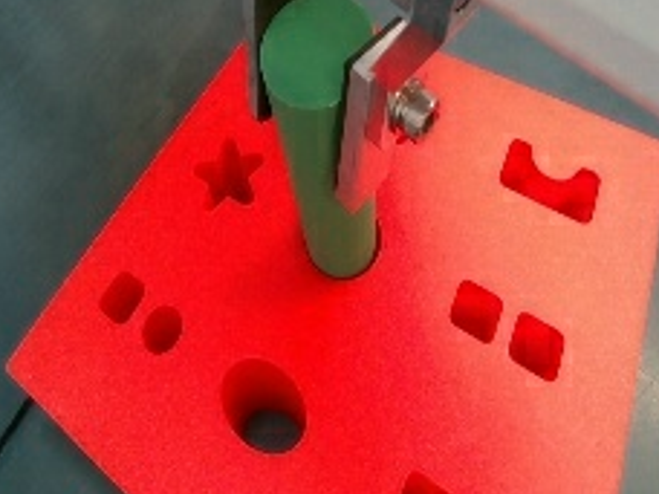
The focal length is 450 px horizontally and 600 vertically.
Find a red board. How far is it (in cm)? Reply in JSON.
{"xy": [478, 382], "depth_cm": 17.8}
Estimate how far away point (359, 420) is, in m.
0.176
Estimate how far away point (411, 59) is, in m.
0.105
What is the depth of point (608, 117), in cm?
29.4
